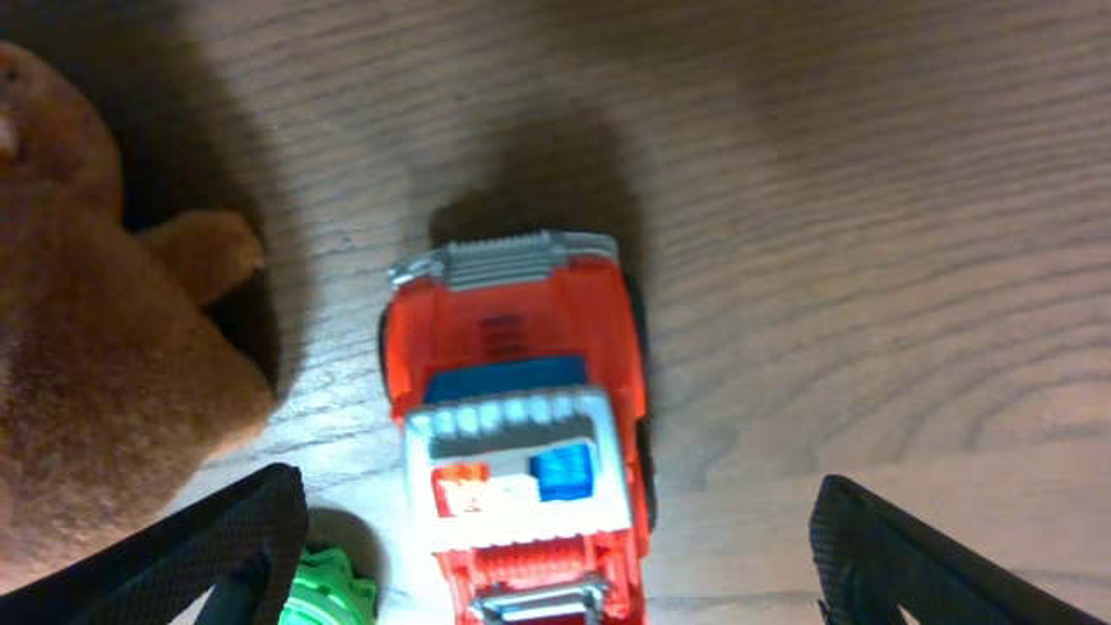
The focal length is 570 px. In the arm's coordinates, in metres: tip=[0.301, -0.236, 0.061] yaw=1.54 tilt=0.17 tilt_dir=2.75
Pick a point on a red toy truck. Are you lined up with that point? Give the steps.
Red toy truck: at (511, 335)
Spot straight below the gripper: (548, 504)
Error right in the picture ≈ -0.007 m
Error up in the picture ≈ 0.023 m
Picture right, in the arm's axes = (cos(yaw), sin(yaw)) = (cos(1.54), sin(1.54)) = (0.031, 1.000)
Picture up, in the arm's axes = (-sin(yaw), cos(yaw)) = (-1.000, 0.031)
Move = error right × picture right + error up × picture up = -0.007 × (0.031, 1.000) + 0.023 × (-1.000, 0.031) = (-0.023, -0.006) m
New position = tip + move = (0.301, -0.236) + (-0.023, -0.006) = (0.278, -0.242) m
Distance to move = √((-0.023)² + (-0.006)²) = 0.024 m
Lined up (within 0.02 m)? 0.024 ≥ 0.02, so no
